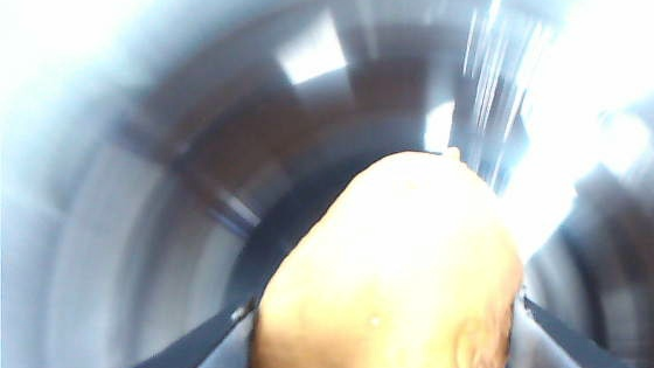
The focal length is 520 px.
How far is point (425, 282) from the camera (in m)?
0.110
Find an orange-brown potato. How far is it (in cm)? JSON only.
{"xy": [382, 335], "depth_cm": 10.4}
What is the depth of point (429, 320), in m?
0.106
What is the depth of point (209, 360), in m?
0.099
